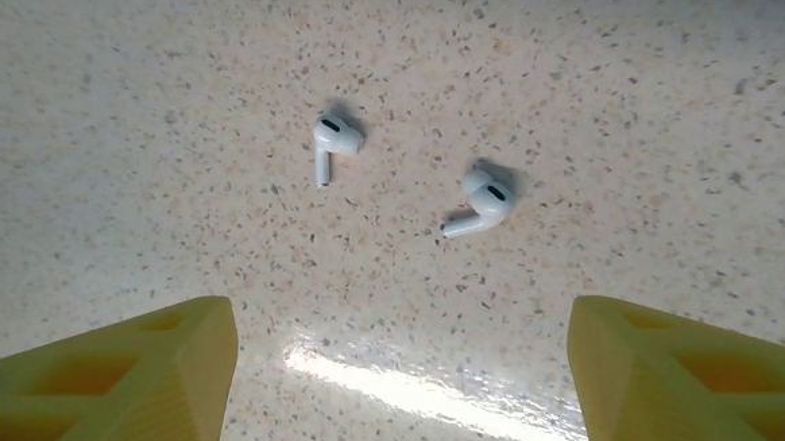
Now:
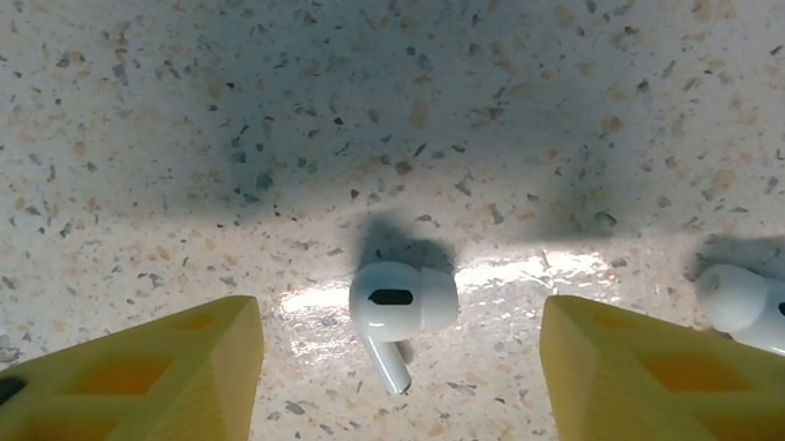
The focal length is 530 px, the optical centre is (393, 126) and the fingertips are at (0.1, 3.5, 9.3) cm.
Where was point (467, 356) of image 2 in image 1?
[357, 186]
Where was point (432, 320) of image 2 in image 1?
[343, 146]
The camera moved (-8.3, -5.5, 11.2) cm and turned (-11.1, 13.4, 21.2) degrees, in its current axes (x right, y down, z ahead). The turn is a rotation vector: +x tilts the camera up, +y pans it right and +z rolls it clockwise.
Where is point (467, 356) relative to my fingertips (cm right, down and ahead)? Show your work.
Match in image 1: (357, 186)
Lens distortion: small
With the camera's turn undone = (357, 186) rotated by (11.1, -13.4, -21.2) degrees = (237, 118)
Disparity in y = 118 − 356 = -238 px
Pixels from centre = 118 − 126 = -8 px
Depth = (focal length × move down − pixels from centre × move ahead) / disparity = (530 × (-5.5) − (-8) × 11.2) / (-238) = (-2915 − (-89.6)) / (-238) = -2825.4 / (-238) = 11.9 cm
Right of the camera = (x − centre x) × depth / focal length = (467 − 393) × 11.9 / 530 = 1.7 cm
Down from the camera = (y − centre y) × depth / focal length = (356 − 126) × 11.9 / 530 = 5.2 cm
Offset = (right, down, depth) − fingertips = (1.7, 5.2, 11.9) − (0.1, 3.5, 9.3) = (1.6, 1.7, 2.6) cm
Would closing now pinch that exact spot? no
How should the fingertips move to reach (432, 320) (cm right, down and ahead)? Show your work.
Match in image 1: (343, 146)
Lens distortion: small
With the camera's turn undone = (343, 146) rotated by (11.1, -13.4, -21.2) degrees = (206, 85)
Disparity in y = 85 − 320 = -235 px
Pixels from centre = 85 − 126 = -41 px
Depth = (focal length × move down − pixels from centre × move ahead) / disparity = (530 × (-5.5) − (-41) × 11.2) / (-235) = (-2915 − (-459.2)) / (-235) = -2455.8 / (-235) = 10.5 cm
Right of the camera = (x − centre x) × depth / focal length = (432 − 393) × 10.5 / 530 = 0.8 cm
Down from the camera = (y − centre y) × depth / focal length = (320 − 126) × 10.5 / 530 = 3.8 cm
Offset = (right, down, depth) − fingertips = (0.8, 3.8, 10.5) − (0.1, 3.5, 9.3) = (0.7, 0.3, 1.2) cm
Would closing now pinch that exact spot? maybe
